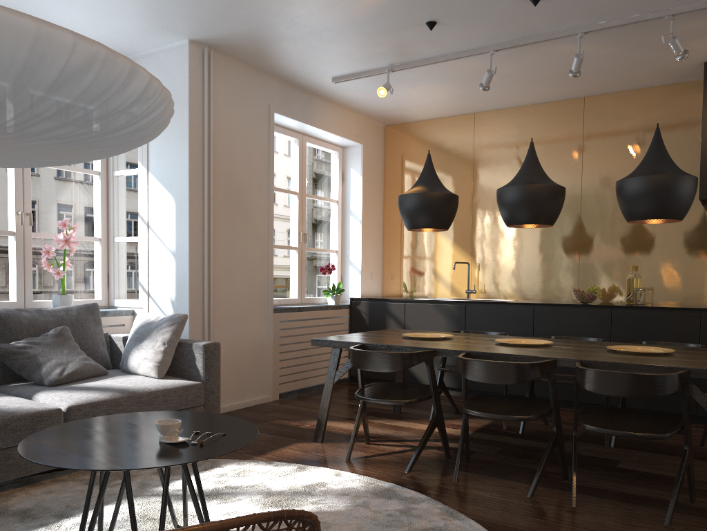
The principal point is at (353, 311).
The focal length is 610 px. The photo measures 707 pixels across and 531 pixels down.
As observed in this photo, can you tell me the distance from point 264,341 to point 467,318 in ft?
6.12

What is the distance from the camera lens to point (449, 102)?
19.4 ft

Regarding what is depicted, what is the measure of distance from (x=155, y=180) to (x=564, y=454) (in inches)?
137

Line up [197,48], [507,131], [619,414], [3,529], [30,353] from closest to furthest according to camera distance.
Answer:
[3,529] → [619,414] → [30,353] → [197,48] → [507,131]

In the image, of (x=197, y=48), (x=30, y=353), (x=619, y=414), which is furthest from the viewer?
(x=197, y=48)

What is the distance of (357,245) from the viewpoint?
21.3 feet

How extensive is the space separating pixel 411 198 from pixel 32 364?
2522 millimetres

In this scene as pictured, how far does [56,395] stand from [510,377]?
2.40 meters

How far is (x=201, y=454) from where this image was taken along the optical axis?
2057 mm

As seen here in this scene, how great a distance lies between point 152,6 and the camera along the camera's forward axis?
12.8ft

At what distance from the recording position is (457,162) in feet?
20.9

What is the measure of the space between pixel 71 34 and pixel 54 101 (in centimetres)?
20

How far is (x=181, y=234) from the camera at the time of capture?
454 cm

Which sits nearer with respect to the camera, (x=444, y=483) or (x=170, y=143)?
(x=444, y=483)

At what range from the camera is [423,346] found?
11.8 ft

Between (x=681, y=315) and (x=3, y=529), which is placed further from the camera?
(x=681, y=315)

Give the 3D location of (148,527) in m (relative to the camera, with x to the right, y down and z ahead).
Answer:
(-0.86, 0.91, 2.58)

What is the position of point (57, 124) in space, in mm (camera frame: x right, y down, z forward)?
(-805, -509, 1660)

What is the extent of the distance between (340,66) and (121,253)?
2743 centimetres

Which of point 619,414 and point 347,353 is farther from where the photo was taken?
point 347,353

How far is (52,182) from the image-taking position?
159 feet

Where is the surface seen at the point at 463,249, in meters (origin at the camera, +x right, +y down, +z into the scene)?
(1.15, -0.65, 6.36)

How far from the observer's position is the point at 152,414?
2651 millimetres
